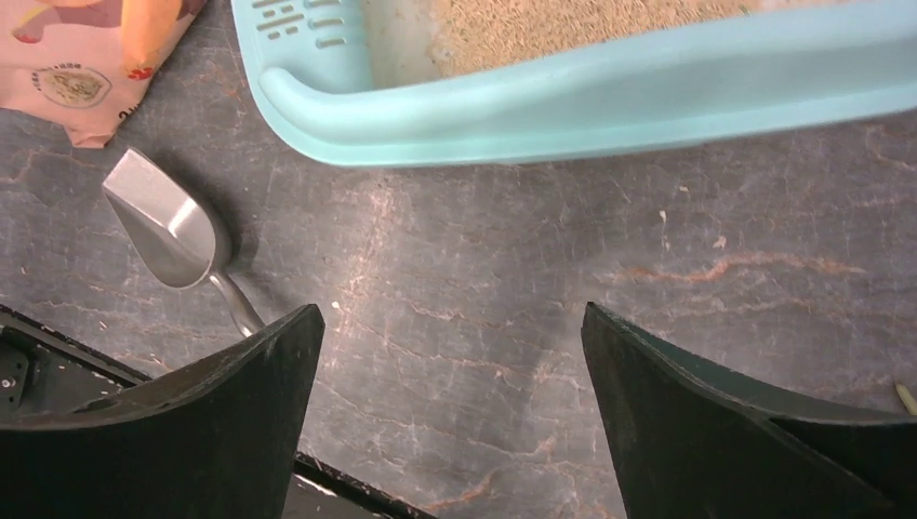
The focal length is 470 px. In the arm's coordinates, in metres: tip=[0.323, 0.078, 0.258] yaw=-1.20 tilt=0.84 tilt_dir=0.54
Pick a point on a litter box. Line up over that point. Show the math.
Litter box: at (371, 110)
Where the gripper would land: (508, 264)
Gap right in the image ≈ -0.073 m
Gap up in the image ≈ 0.100 m
Image right, in the arm's axes = (cos(yaw), sin(yaw)) = (cos(-1.20), sin(-1.20)) = (0.362, -0.932)
Image up, in the arm's axes = (-sin(yaw), cos(yaw)) = (0.932, 0.362)
Move = gap right · image right + gap up · image up = -0.073 · (0.362, -0.932) + 0.100 · (0.932, 0.362) = (0.067, 0.104) m
New position = tip + move = (0.323, 0.078) + (0.067, 0.104) = (0.390, 0.182) m
Distance to move = √(0.067² + 0.104²) = 0.124 m
Lined up before the move (within 0.02 m)? 0.124 ≥ 0.02, so no
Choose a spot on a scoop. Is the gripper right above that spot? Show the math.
Scoop: at (180, 237)
Where the gripper would land: (508, 264)
Gap right in the image ≈ -0.315 m
Gap up in the image ≈ 0.026 m
Image right, in the arm's axes = (cos(yaw), sin(yaw)) = (cos(-1.20), sin(-1.20)) = (0.362, -0.932)
Image up, in the arm's axes = (-sin(yaw), cos(yaw)) = (0.932, 0.362)
Move = gap right · image right + gap up · image up = -0.315 · (0.362, -0.932) + 0.026 · (0.932, 0.362) = (-0.090, 0.303) m
New position = tip + move = (0.323, 0.078) + (-0.090, 0.303) = (0.233, 0.381) m
Distance to move = √((-0.090)² + 0.303²) = 0.316 m
Lined up (within 0.02 m)? 0.316 ≥ 0.02, so no
